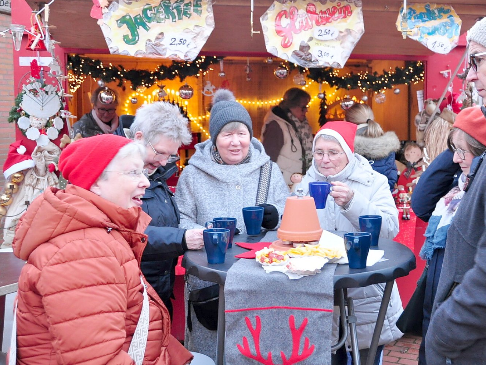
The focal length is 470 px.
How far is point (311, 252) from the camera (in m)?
1.89
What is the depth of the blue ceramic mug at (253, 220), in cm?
237.7
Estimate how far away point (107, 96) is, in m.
5.44
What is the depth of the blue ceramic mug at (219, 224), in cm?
209.6
